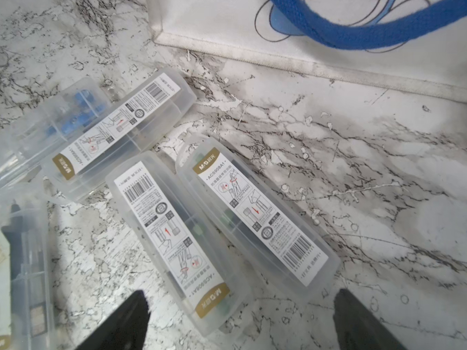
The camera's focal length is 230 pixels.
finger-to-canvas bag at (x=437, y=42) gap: 23.2 centimetres
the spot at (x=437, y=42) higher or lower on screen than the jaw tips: higher
